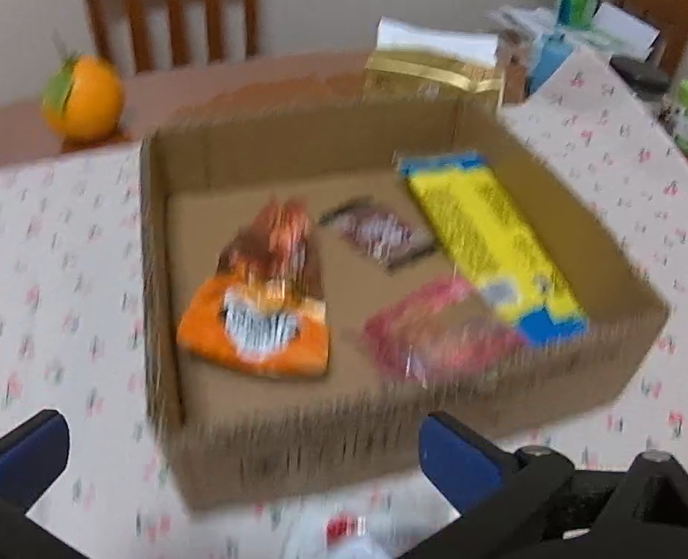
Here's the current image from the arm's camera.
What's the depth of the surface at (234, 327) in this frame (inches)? 10.8
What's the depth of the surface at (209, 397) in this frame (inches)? 10.6
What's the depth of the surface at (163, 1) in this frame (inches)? 40.5
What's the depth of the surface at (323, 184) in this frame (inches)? 16.3
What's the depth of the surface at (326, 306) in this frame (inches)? 12.5
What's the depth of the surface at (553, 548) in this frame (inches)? 2.6
